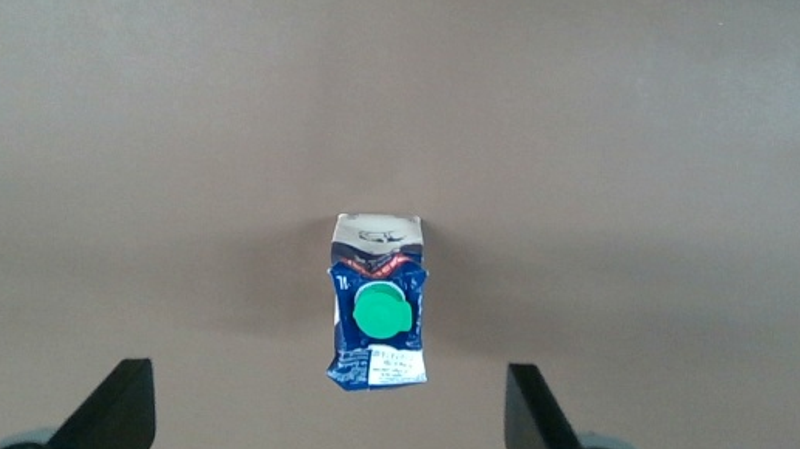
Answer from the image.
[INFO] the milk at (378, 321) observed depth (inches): 14.3
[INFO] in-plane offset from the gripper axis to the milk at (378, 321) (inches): right by 0.6, then down by 2.4
